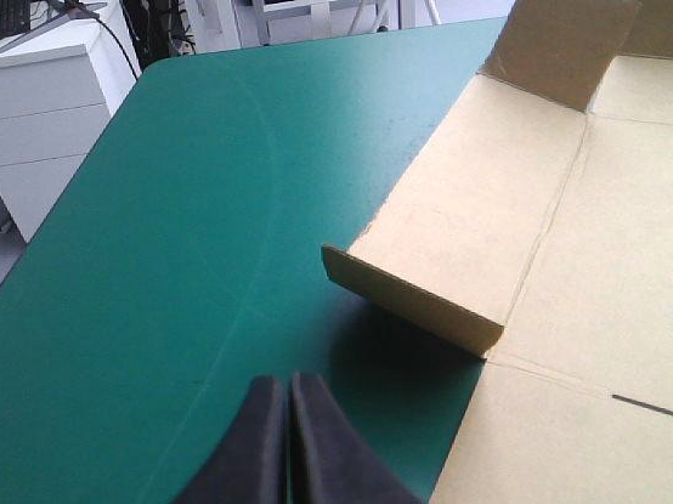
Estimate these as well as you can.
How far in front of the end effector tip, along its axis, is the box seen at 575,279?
About 9.1 inches.
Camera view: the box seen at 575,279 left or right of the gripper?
My answer: right.
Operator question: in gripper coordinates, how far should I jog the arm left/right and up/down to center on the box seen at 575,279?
You'd move 6.9 inches to the right and 2.6 inches down.
